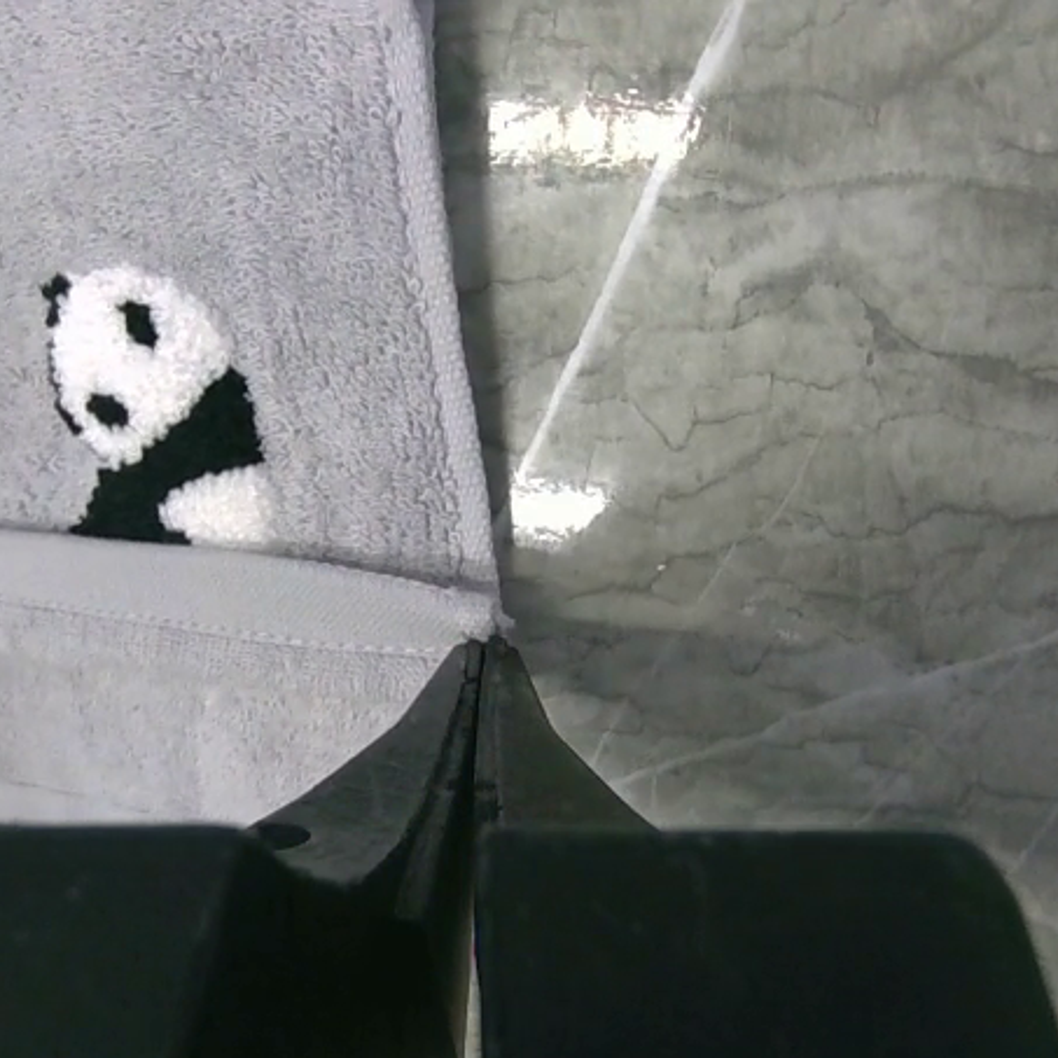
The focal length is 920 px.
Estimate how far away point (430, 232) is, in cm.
13.5
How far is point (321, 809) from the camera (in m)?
0.08
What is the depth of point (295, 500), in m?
0.16
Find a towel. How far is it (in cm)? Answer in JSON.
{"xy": [122, 512], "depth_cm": 17.2}
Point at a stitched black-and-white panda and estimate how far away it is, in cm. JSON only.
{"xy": [150, 386], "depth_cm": 16.0}
